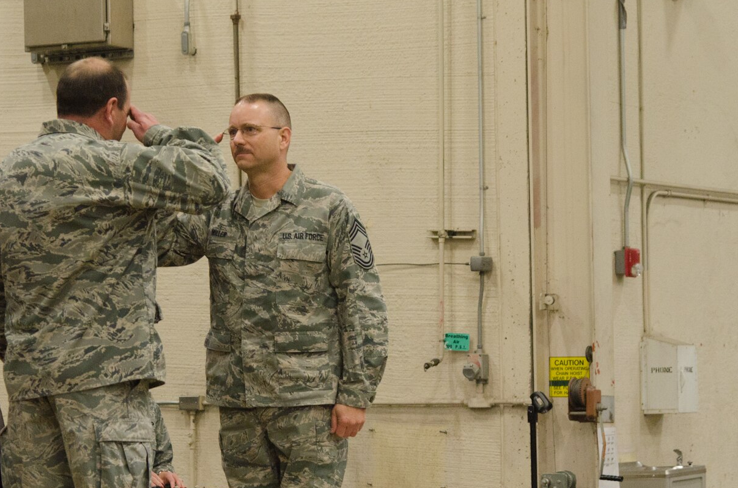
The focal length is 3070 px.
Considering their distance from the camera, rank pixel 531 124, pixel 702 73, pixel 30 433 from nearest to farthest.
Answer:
pixel 30 433 → pixel 531 124 → pixel 702 73

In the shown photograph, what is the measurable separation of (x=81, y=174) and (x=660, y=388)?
7.20 meters

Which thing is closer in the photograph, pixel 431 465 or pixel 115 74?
pixel 115 74

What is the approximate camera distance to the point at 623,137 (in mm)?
13381

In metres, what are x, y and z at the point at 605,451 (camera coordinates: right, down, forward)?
(0.95, 0.83, 12.30)

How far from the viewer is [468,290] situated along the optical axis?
488 inches

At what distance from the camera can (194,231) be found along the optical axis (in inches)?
302

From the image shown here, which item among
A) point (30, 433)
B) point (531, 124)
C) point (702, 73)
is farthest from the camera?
point (702, 73)

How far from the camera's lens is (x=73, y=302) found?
664 cm

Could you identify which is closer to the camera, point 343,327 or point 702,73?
point 343,327

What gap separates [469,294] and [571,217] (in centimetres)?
53

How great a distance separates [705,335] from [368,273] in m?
7.00

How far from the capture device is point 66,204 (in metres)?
6.61

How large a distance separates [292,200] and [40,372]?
3.85 ft

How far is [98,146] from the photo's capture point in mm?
6679

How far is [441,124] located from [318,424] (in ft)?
17.0

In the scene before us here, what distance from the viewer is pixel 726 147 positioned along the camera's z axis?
48.6 ft

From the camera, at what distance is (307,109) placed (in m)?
12.9

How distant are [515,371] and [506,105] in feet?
3.51

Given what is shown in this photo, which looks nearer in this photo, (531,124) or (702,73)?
(531,124)

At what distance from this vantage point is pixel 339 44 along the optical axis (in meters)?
12.8

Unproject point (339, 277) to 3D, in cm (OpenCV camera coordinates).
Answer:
(-7, 8, 754)

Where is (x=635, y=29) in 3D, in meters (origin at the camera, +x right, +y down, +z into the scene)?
(1.18, -0.95, 13.62)
